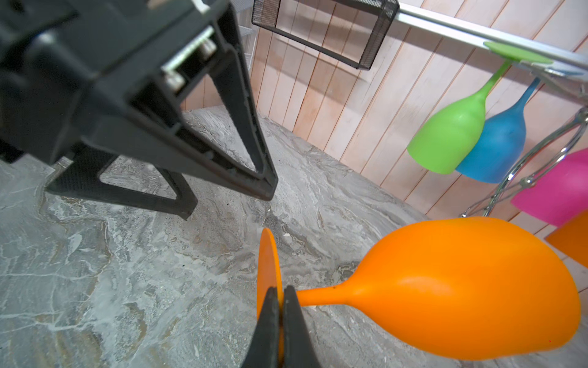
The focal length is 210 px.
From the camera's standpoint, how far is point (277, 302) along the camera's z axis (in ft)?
0.265

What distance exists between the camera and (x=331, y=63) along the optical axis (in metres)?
0.625

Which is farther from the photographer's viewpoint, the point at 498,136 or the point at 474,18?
the point at 474,18

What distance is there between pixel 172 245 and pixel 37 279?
0.139 metres

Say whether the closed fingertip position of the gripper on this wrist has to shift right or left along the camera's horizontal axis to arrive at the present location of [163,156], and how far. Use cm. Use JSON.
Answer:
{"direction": "left", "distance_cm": 3.5}

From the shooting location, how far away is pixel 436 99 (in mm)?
515

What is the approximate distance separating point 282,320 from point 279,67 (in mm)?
767

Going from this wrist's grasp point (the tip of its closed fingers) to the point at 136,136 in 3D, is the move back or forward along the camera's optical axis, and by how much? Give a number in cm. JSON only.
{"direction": "back", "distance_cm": 4.0}

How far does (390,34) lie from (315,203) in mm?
451

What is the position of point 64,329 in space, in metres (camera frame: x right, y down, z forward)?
(-0.222, 0.145, 0.212)

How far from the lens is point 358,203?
0.523m

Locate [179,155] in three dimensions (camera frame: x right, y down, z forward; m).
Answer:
(-0.031, -0.007, 0.064)

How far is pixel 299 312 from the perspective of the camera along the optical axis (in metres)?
0.075

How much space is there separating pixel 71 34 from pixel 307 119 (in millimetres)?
713

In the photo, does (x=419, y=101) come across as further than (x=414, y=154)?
Yes

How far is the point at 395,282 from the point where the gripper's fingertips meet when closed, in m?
0.070

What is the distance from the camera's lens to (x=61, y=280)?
0.241 metres

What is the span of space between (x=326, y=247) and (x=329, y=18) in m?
0.592

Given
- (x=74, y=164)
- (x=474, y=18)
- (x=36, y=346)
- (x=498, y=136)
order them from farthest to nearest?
(x=474, y=18)
(x=498, y=136)
(x=36, y=346)
(x=74, y=164)

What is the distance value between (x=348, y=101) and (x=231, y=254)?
21.21 inches

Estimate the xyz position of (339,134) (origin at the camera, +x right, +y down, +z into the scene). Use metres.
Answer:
(0.197, -0.142, 0.676)

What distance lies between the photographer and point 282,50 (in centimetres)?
69.7

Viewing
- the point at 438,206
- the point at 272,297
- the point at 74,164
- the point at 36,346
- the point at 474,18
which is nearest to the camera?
the point at 272,297

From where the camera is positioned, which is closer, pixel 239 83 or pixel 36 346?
pixel 239 83

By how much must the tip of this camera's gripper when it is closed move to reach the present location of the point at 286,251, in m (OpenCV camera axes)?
(0.013, 0.065, 0.264)

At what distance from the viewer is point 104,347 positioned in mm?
210

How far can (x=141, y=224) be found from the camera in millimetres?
321
